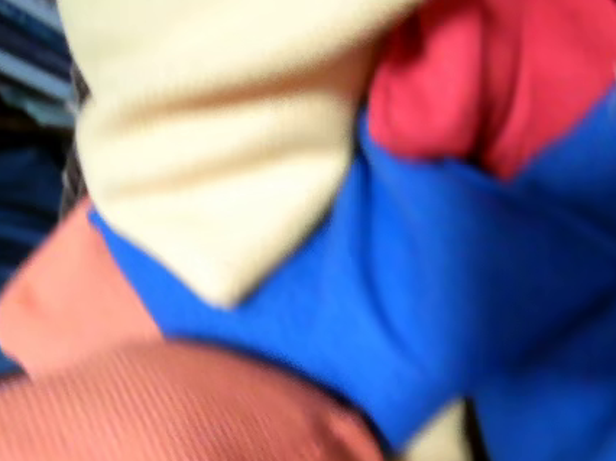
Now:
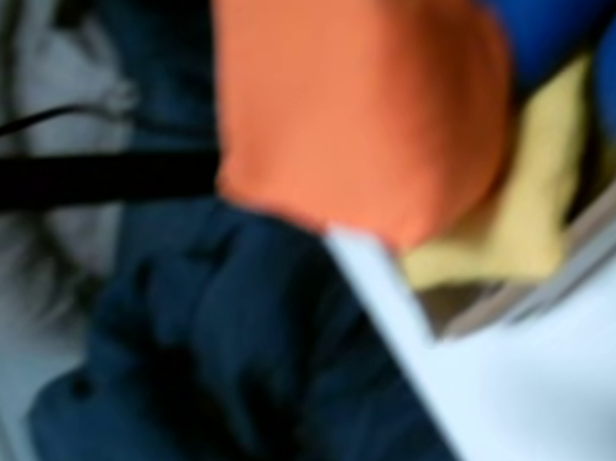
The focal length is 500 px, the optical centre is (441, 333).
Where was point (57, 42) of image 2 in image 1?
out of view
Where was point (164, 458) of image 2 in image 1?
out of view
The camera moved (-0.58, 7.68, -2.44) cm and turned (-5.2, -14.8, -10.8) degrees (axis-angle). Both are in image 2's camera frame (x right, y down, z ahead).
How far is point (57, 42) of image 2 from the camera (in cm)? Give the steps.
In image 1: out of view, so can't triangulate
Estimated depth ≈ 62.1 cm
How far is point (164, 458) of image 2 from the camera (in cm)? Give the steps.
In image 1: out of view, so can't triangulate
Estimated depth ≈ 50.3 cm
